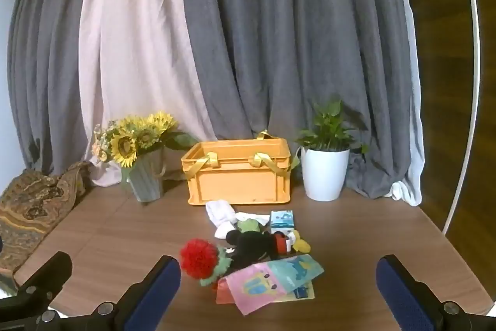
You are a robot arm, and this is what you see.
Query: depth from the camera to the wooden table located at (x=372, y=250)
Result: 0.480m
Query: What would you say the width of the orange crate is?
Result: 0.285m
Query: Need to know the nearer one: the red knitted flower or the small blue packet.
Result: the red knitted flower
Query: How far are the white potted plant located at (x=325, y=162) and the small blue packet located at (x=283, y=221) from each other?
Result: 0.193m
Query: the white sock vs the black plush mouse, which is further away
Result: the white sock
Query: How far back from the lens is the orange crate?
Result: 0.623m
